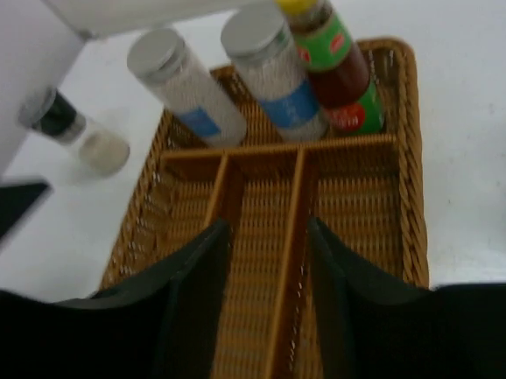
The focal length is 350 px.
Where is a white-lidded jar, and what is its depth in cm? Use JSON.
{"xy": [161, 60], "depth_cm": 30.5}
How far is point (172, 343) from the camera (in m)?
0.068
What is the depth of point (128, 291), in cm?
7.4
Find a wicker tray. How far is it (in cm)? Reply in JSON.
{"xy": [360, 183], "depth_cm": 34.1}
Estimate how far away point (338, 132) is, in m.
0.332
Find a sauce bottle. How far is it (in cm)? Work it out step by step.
Pixel: (336, 66)
Edge pixels: (303, 62), (353, 41)
Size in the image = √((353 - 303)² + (62 - 41)²) = 54 px
Physical size ≈ 4.0 cm
Depth = focal length × physical size / size in the image = 350 × 4.0 / 54 = 25.9 cm
